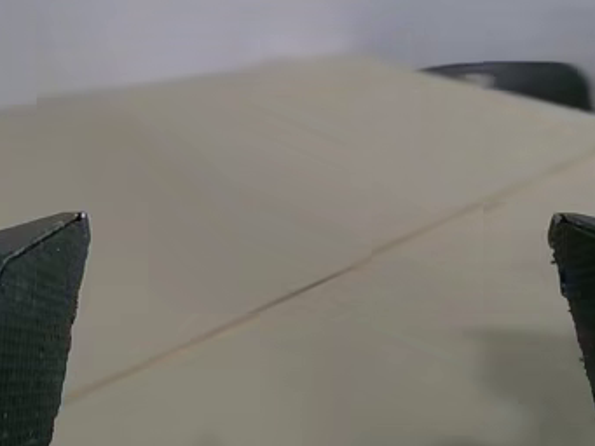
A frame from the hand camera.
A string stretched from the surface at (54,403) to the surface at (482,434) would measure 0.199 meters.
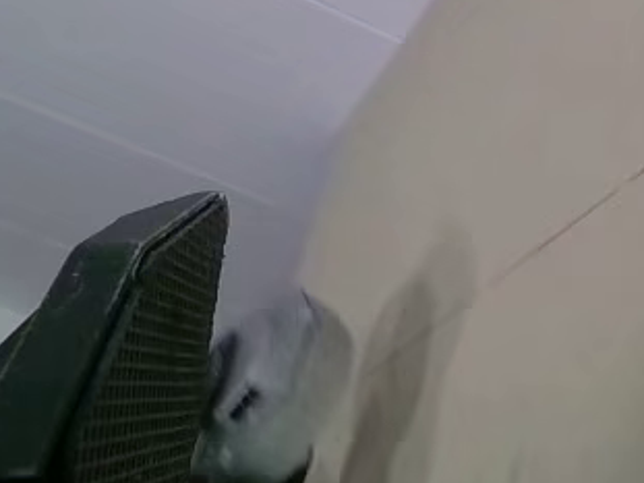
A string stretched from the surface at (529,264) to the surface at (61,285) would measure 0.259 meters.
